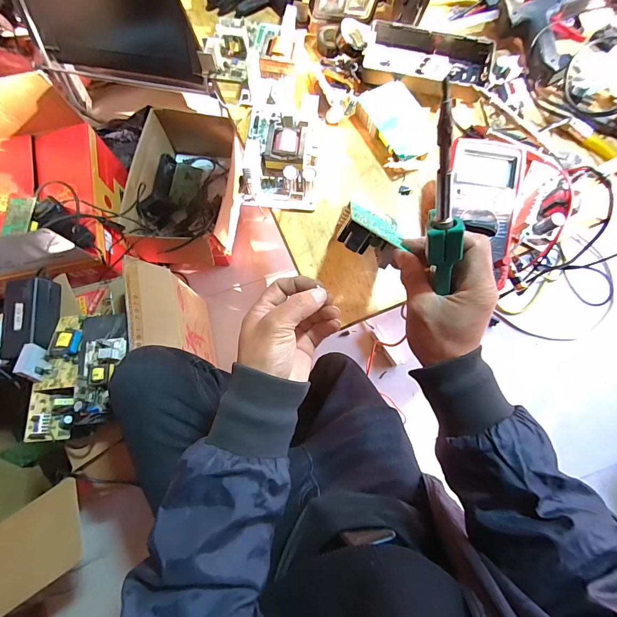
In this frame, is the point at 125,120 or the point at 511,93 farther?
the point at 125,120

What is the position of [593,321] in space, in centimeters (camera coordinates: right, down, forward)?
(84.9, 3.7, 98.6)

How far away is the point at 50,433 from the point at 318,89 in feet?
2.339

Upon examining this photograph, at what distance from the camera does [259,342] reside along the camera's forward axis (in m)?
0.294

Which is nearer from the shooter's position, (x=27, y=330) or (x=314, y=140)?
(x=314, y=140)

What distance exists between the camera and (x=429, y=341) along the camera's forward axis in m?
0.304

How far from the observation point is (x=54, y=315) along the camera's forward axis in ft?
2.148

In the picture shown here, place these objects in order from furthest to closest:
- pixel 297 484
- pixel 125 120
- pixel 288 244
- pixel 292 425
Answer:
pixel 125 120 > pixel 297 484 > pixel 288 244 > pixel 292 425

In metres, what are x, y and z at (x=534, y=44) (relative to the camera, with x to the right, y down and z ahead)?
(0.328, -0.384, 0.482)

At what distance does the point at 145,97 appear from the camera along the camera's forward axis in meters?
1.169

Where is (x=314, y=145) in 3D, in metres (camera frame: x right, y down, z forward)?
(0.009, -0.227, 0.462)

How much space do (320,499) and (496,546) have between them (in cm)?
21.0

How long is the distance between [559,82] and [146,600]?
0.784m

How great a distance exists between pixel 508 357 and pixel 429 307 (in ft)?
2.707

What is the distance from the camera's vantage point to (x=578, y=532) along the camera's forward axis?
0.847 feet

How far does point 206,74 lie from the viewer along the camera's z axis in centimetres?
51.9

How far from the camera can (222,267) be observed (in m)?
1.035

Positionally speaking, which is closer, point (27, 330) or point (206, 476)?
point (206, 476)

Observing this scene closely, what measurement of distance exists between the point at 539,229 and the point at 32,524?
0.916 metres

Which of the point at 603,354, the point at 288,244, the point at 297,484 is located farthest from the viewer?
the point at 603,354

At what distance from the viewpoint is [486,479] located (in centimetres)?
28.5

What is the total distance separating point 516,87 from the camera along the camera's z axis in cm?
47.9

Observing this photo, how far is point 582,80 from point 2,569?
3.914 feet
